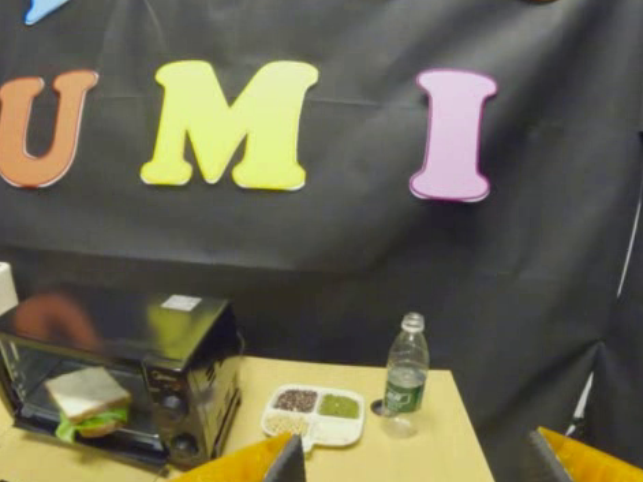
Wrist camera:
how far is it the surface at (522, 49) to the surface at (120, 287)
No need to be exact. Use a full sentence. A straight line from the surface at (522, 49) to the surface at (120, 287) would be 1.02 meters long.
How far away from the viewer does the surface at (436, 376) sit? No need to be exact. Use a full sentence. From the lens, the surface at (436, 376) is about 0.79 meters away.
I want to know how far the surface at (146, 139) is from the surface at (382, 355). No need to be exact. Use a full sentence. Measured in 3D, the distance from the surface at (146, 139) to the surface at (382, 355) is 0.72 meters.
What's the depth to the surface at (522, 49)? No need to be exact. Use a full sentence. The estimated depth of the surface at (522, 49) from the camera is 0.76 meters.
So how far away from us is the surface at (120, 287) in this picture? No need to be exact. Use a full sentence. The image puts the surface at (120, 287) at a depth of 0.89 meters.
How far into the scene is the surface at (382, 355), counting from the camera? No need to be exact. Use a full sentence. Looking through the camera, the surface at (382, 355) is about 0.89 meters away.
